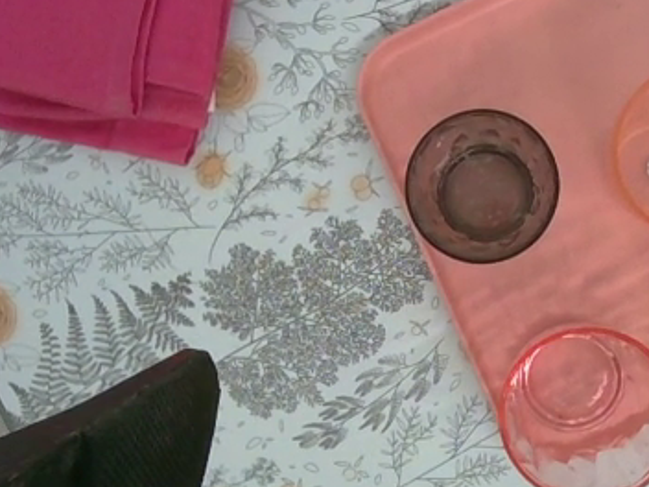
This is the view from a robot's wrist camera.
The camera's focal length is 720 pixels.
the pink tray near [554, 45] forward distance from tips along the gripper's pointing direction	29 centimetres
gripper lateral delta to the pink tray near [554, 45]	7 centimetres to the right
